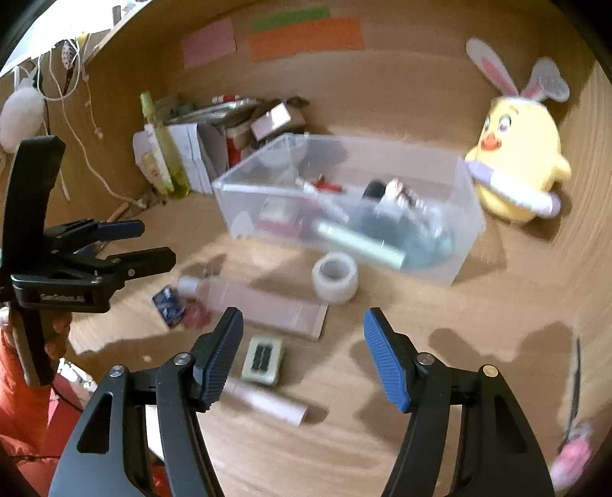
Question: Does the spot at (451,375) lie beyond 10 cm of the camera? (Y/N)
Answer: N

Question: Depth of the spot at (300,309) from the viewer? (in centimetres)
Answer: ~19.2 cm

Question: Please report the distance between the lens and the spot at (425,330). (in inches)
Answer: ~6.5 in

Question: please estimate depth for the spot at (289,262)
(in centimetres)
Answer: ~24.3 cm

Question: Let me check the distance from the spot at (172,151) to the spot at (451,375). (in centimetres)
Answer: ~46.2 cm

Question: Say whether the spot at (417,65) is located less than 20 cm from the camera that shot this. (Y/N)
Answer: N

